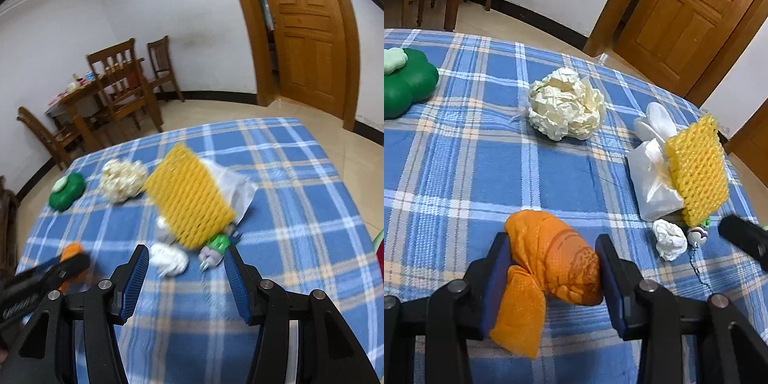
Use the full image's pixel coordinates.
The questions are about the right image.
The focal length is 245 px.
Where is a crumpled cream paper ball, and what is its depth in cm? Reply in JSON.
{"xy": [565, 109], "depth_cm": 17.8}
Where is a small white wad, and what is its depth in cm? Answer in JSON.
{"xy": [668, 240], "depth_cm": 16.4}
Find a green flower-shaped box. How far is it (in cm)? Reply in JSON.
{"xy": [389, 85], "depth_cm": 15.3}
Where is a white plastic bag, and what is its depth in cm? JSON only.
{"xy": [651, 181], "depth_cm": 18.8}
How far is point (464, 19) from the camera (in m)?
1.554
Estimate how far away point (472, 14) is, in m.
1.655
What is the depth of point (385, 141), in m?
0.151
